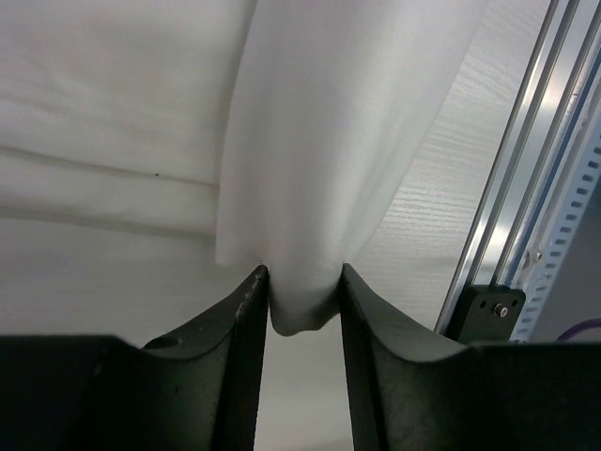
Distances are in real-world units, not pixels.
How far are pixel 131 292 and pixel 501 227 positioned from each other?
24.8cm

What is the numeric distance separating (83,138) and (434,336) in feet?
0.45

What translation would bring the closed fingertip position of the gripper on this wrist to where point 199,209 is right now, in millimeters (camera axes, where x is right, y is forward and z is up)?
(-46, 17, 26)

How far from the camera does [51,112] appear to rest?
0.13m

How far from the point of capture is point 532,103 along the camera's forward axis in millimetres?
241

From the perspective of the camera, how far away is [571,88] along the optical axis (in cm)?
25.1

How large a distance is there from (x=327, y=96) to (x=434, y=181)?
0.403 feet

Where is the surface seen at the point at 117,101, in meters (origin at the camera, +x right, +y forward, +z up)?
(-0.071, 0.138, 0.047)

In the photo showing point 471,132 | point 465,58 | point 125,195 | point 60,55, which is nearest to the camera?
point 60,55

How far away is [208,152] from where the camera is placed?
0.16 meters

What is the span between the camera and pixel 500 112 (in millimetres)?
232

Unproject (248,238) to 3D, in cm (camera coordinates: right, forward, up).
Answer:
(-2.5, 16.3, -0.5)

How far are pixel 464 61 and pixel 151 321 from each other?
21.4cm

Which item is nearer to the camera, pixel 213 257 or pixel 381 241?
pixel 213 257

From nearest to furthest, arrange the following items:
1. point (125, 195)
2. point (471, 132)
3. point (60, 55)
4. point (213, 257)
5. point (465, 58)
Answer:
point (60, 55), point (125, 195), point (213, 257), point (465, 58), point (471, 132)

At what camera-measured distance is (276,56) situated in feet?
0.46

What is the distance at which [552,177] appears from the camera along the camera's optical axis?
0.899 ft

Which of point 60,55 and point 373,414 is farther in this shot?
point 60,55

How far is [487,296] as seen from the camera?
0.893 feet

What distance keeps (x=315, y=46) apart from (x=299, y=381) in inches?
7.49

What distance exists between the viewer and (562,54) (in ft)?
0.78

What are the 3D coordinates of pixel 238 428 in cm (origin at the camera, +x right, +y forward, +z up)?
(-1.4, 7.8, -4.3)

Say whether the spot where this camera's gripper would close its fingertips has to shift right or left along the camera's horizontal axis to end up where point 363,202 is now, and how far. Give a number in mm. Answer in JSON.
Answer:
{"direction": "right", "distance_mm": 24}

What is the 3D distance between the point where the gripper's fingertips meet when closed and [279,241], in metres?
0.02

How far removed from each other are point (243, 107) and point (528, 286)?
28.1 centimetres

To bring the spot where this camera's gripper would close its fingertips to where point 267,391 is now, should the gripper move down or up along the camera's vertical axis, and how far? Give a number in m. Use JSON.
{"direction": "down", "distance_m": 0.081}

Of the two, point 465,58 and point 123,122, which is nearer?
point 123,122
